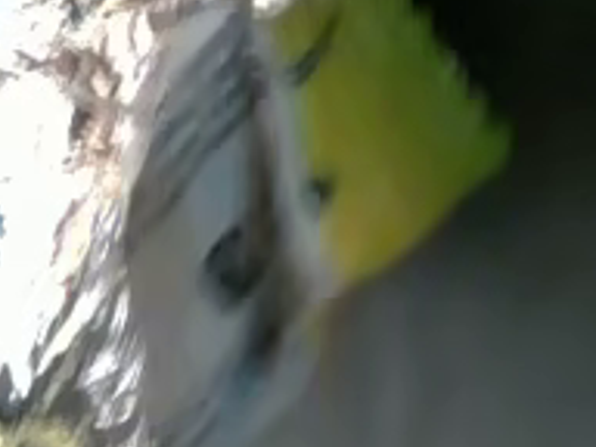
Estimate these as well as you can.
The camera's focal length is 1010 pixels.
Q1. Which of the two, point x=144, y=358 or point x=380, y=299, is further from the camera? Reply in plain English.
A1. Measured from the camera, the farther of point x=144, y=358 and point x=380, y=299 is point x=380, y=299.

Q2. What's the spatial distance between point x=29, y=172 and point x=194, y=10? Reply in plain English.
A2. Measured point to point, point x=29, y=172 and point x=194, y=10 are 0.9 inches apart.

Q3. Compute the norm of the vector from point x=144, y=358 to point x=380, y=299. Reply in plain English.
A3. The distance from point x=144, y=358 to point x=380, y=299 is 1.5 inches.

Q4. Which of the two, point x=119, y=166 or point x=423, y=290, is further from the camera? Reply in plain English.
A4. Looking at point x=119, y=166 and point x=423, y=290, the one further back is point x=423, y=290.

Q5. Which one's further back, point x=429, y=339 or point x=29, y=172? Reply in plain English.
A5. Given point x=429, y=339 and point x=29, y=172, the farther one from the lens is point x=429, y=339.

